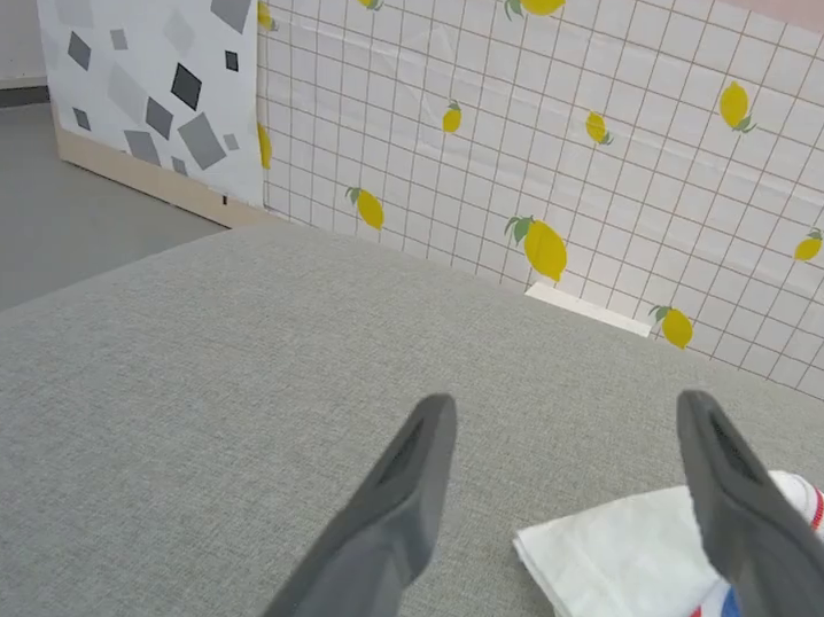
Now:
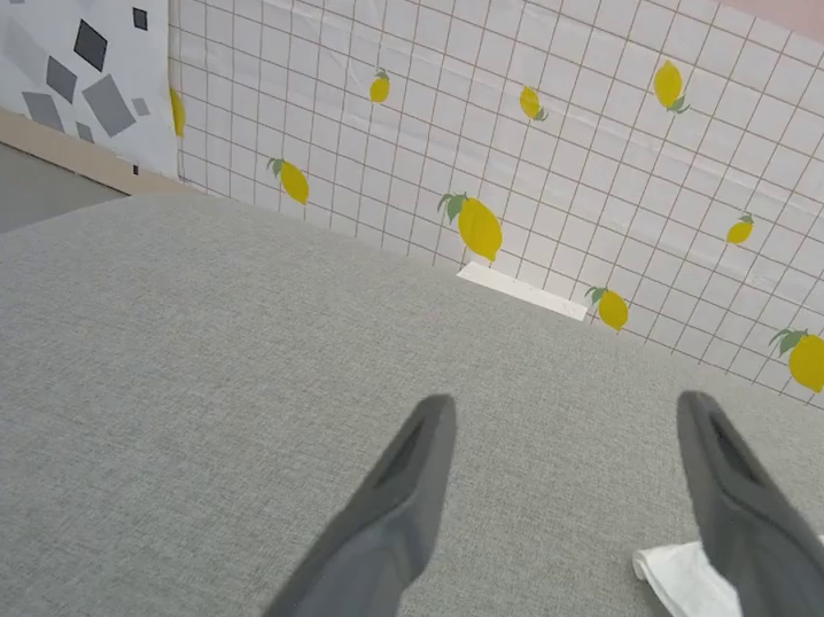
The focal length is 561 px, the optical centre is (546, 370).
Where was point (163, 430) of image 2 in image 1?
[293, 445]
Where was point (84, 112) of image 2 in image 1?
[179, 148]
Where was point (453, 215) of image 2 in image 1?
[520, 237]
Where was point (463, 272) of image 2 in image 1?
[529, 292]
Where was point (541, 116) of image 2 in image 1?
[606, 140]
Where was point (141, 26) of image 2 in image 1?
[233, 68]
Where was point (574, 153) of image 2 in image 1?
[639, 174]
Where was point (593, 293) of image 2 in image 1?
[657, 311]
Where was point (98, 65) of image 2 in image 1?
[192, 105]
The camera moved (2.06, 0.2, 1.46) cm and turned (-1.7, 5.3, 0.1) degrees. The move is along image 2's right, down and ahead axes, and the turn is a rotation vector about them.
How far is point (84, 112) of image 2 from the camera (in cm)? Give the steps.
Same point in image 1: (179, 148)
Lens distortion: too large to triangulate
Depth by eye ≈ 98.1 cm
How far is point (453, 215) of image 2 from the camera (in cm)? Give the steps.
Same point in image 1: (520, 237)
Lens distortion: small
Without the rotation = (520, 237) rotated by (1.7, -5.3, -0.1) degrees = (467, 218)
Parallax in x = 467 - 453 = 14 px
Pixels from centre = 467 - 546 = -79 px
Depth = (focal length · move right - pixels from centre · move ahead) / parallax = (561 · 2.06 - (-79) · 1.46) / 14 = (1155.66 - (-115.34)) / 14 = 1271 / 14 = 90.8 cm
